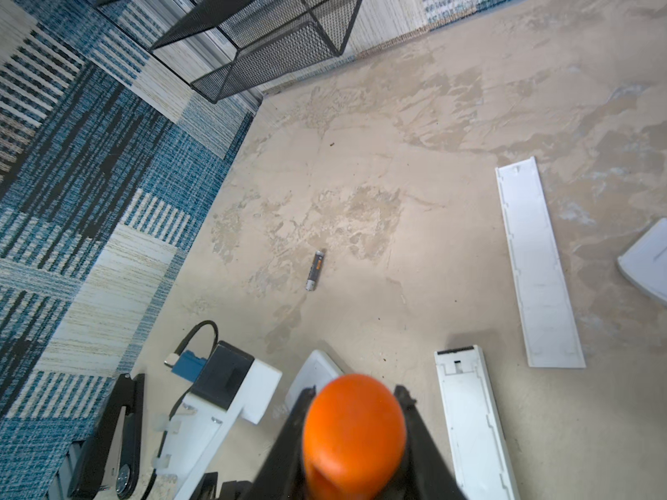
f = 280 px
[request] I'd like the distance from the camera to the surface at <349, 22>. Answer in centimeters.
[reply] 33.1 centimeters
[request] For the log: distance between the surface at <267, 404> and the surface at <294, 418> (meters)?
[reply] 0.115 meters
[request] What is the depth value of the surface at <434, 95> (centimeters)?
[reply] 31.7 centimeters
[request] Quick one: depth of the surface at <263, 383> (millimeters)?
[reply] 183 millimeters
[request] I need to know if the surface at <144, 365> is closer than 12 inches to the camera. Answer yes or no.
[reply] no
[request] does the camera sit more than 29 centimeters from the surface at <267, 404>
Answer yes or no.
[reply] no
